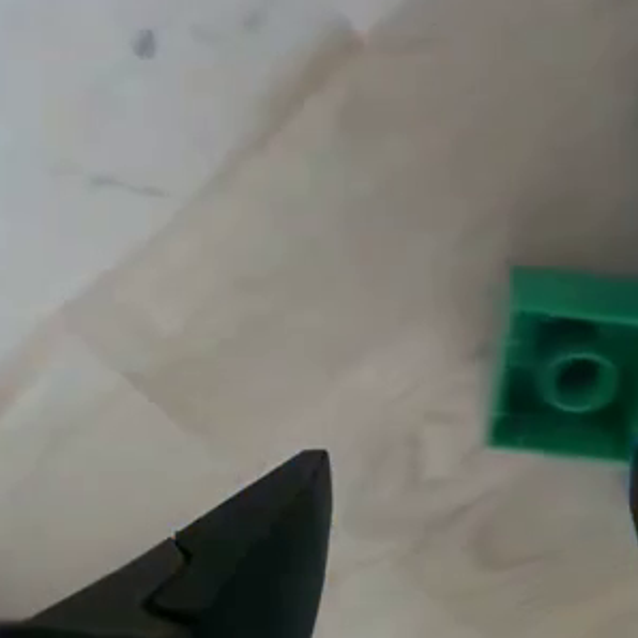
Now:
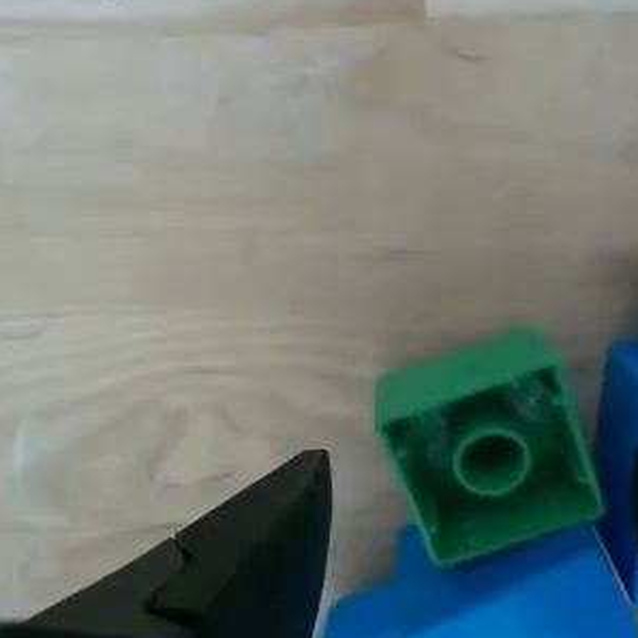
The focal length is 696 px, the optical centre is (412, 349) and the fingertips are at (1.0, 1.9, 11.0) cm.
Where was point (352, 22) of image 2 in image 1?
[316, 88]
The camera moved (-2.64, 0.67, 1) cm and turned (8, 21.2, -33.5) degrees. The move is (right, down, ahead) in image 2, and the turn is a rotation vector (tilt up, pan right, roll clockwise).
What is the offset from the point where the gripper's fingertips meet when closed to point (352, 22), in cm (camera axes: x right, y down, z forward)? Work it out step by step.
In image 1: (316, 88)
Lens distortion: small
Without the rotation = (316, 88) rotated by (-8, -21.2, 33.5) degrees = (202, 89)
Parallax in x = 202 - 352 = -150 px
Pixels from centre = 202 - 412 = -210 px
Depth = (focal length · move right - pixels from centre · move ahead) / parallax = (696 · (-2.64) - (-210) · 1) / (-150) = (-1837.44 - (-210)) / (-150) = -1627.44 / (-150) = 10.8 cm
Right of the camera = (x - centre x) · depth / focal length = (352 - 412) · 10.8 / 696 = -0.9 cm
Down from the camera = (y - centre y) · depth / focal length = (22 - 349) · 10.8 / 696 = -5.1 cm
Offset = (right, down, depth) - fingertips = (-0.9, -5.1, 10.8) - (1.0, 1.9, 11.0) = (-1.9, -7.0, -0.2) cm
Would closing now pinch that exact spot? no
